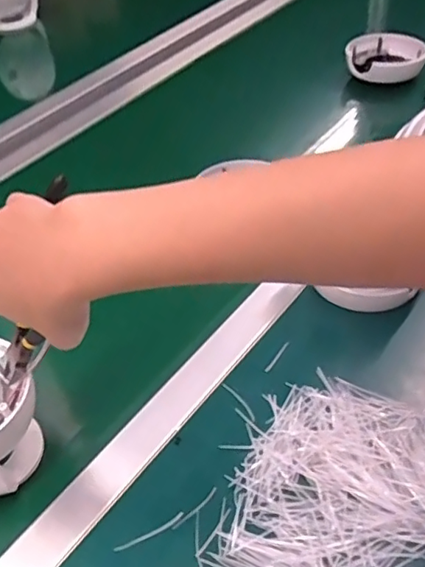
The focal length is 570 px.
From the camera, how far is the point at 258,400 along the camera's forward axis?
47.9 cm

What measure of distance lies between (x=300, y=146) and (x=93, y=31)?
45.36 inches

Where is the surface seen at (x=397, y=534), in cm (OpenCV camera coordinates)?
(13.1, 17.6, 37.0)

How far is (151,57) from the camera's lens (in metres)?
1.08

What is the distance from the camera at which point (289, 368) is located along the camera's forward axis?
20.04 inches

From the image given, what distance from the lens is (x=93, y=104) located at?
97.1cm

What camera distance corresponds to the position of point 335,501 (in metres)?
0.39

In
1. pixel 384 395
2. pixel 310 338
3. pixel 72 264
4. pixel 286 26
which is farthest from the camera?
pixel 286 26

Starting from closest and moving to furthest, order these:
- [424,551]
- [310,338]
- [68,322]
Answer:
[68,322] < [424,551] < [310,338]

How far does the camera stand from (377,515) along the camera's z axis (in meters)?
0.38

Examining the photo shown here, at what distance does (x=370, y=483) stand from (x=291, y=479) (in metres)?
0.06

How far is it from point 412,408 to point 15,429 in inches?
12.46

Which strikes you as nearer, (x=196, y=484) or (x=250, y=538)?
(x=250, y=538)

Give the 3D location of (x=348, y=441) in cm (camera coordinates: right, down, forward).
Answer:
(10.7, 12.5, 43.1)

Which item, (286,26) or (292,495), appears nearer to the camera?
(292,495)

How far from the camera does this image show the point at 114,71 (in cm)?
101.7

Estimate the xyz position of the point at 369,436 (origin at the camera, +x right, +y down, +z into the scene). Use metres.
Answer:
(0.126, 0.123, 0.438)

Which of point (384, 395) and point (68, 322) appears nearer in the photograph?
point (68, 322)

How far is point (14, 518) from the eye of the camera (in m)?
0.43

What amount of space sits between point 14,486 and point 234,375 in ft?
0.67

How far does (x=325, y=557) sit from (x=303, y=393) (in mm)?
149

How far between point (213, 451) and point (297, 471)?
0.225 ft

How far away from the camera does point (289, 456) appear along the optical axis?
42.3 centimetres
